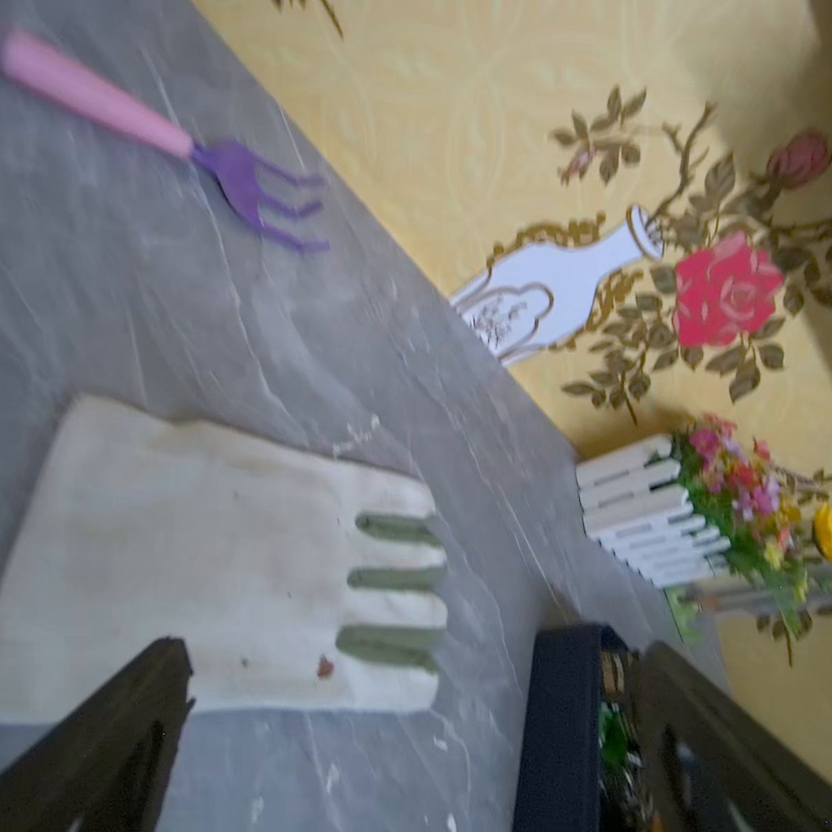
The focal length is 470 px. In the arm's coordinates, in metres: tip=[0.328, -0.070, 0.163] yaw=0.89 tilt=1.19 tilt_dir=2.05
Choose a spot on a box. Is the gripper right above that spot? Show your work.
Box: at (561, 720)
Going straight down, the gripper lands at: (124, 687)
Offset right in the picture ≈ 0.304 m
Offset up in the picture ≈ -0.014 m
Picture right, in the arm's axes = (cos(yaw), sin(yaw)) = (cos(0.89), sin(0.89)) = (0.629, 0.777)
Picture up, in the arm's axes = (-sin(yaw), cos(yaw)) = (-0.777, 0.629)
Move = offset right × picture right + offset up × picture up = 0.304 × (0.629, 0.777) + (-0.014) × (-0.777, 0.629) = (0.202, 0.227) m
Target = tip + move = (0.328, -0.070) + (0.202, 0.227) = (0.530, 0.157) m
Distance to move = √(0.202² + 0.227²) = 0.304 m
Lined up (within 0.02 m)? 0.304 ≥ 0.02, so no
